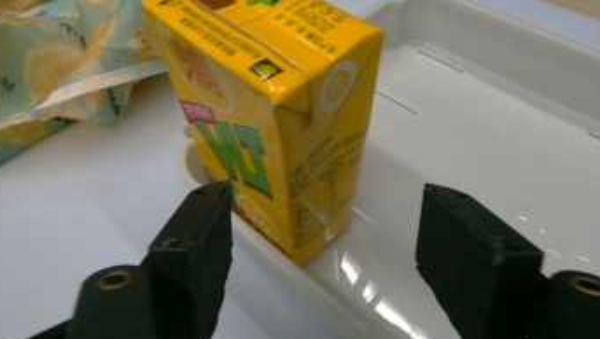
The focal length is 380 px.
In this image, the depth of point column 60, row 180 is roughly 207 mm.
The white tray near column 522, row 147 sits 222 mm from the camera.
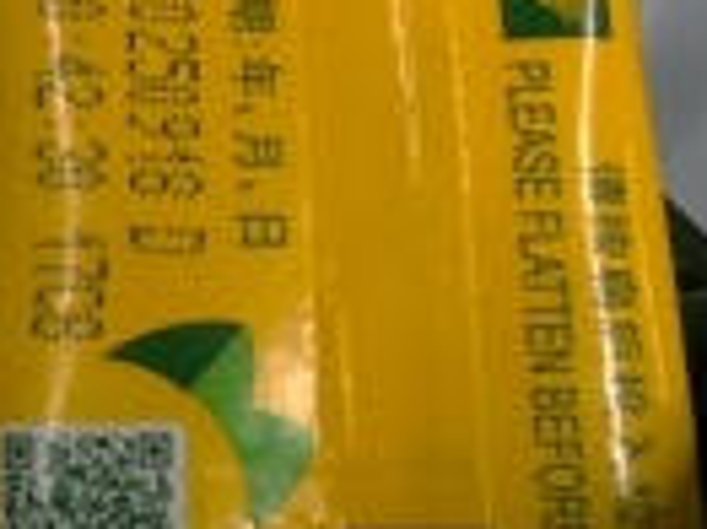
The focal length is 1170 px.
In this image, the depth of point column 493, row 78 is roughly 69 mm.
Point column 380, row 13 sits 69 mm from the camera.
